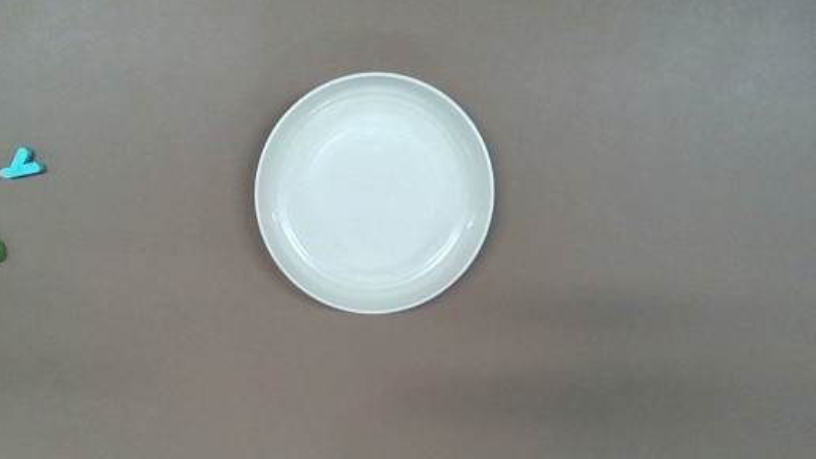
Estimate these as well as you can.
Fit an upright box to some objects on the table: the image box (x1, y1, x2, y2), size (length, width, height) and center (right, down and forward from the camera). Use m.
white plate: [255, 73, 493, 313], [0.194, 0.193, 0.020], [-0.030, -0.027, 0.527] m

